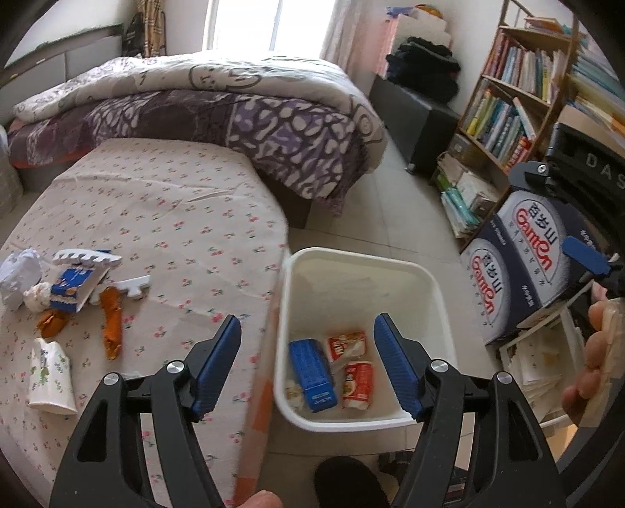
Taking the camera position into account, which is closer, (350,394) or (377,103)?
(350,394)

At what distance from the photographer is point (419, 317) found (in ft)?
1.126

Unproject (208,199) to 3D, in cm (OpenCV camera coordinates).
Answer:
(-15.4, -9.3, 34.2)

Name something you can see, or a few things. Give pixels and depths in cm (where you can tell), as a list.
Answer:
- quilt (234, 102): 44.0 cm
- box (313, 369): 43.1 cm
- cherry-print bench (188, 219): 31.2 cm
- wad (293, 391): 40.2 cm
- carton (50, 375)

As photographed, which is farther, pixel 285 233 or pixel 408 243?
pixel 408 243

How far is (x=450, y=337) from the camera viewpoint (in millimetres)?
272

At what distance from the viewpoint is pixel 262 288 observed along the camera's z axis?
264 mm

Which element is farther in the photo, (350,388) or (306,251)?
(350,388)

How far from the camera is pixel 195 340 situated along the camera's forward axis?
21.6 centimetres

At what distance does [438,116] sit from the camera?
844 millimetres

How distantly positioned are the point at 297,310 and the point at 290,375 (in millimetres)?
137

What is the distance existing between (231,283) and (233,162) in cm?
27.5

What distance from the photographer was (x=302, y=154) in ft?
1.529

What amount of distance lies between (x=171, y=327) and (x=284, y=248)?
0.171m

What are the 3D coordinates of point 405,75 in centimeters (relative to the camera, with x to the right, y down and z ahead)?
(64.3, -120.8, 114.6)

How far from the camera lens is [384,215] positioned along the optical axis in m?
0.851

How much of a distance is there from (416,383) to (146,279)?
0.280 m

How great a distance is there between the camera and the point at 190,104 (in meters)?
0.427
